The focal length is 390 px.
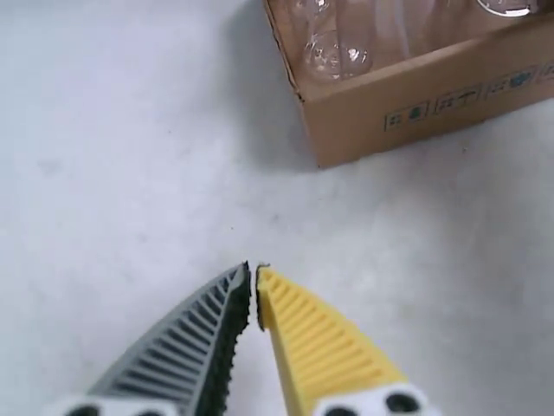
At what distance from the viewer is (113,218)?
0.261m

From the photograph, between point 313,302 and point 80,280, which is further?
point 80,280

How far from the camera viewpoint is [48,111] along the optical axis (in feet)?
1.041

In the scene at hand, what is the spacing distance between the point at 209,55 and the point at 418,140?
175 millimetres

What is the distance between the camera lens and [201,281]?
229 mm

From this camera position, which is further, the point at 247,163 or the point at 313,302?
the point at 247,163

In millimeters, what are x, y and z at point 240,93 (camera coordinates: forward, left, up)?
(284, 28, 84)

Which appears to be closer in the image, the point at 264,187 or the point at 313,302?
the point at 313,302

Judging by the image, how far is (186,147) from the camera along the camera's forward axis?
274mm

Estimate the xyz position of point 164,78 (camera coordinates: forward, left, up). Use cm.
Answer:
(30.6, 8.9, 10.2)

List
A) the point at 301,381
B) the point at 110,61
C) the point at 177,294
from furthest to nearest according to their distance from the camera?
the point at 110,61
the point at 177,294
the point at 301,381

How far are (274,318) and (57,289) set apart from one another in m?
0.197

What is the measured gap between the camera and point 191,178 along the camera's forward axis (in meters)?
0.262

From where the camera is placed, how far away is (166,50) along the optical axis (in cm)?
31.9

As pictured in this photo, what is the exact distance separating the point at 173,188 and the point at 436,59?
174 mm

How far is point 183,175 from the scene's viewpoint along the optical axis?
0.265m

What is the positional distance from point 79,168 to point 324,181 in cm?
17.9

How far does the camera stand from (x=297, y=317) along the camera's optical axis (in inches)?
4.13

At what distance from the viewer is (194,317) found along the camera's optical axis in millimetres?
105

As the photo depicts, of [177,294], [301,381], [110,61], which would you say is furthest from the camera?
[110,61]

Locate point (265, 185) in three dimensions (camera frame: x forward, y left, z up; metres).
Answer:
(0.249, 0.009, 0.016)

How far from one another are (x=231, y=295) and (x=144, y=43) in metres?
0.284

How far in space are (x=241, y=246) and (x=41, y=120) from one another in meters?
0.209
